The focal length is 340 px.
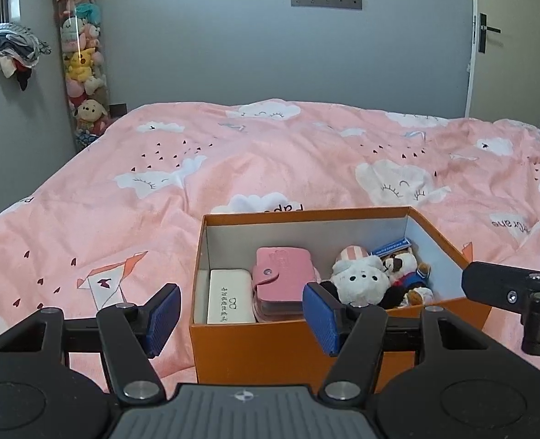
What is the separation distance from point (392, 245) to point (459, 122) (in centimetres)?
93.7

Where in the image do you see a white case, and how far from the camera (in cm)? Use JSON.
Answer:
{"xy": [229, 302], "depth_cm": 41.7}

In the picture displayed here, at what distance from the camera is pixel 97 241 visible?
51.5cm

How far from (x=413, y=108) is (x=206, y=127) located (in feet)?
5.085

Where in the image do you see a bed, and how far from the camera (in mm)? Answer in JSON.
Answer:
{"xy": [242, 159], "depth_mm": 641}

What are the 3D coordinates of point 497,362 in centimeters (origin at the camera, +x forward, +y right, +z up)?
(6.2, 5.4, -3.4)

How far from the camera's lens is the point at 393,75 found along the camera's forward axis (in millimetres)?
1900

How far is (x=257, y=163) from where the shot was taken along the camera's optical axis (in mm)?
633

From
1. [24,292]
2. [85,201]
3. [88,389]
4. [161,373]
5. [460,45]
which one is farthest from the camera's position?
[460,45]

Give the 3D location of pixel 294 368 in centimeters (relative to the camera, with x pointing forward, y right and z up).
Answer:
(28.2, 2.3, -13.1)

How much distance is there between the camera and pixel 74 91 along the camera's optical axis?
1.783 meters

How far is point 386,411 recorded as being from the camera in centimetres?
5.4

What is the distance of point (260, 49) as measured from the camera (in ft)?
6.143

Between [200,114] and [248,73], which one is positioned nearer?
[200,114]

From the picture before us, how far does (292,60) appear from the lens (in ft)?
6.240

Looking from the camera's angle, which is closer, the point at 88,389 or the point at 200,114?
the point at 88,389

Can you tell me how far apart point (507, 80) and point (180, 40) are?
216.0cm

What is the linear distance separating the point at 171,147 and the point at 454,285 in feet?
2.566

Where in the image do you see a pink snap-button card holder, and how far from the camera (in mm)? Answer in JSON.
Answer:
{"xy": [281, 274], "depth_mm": 425}

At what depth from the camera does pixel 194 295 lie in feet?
0.983
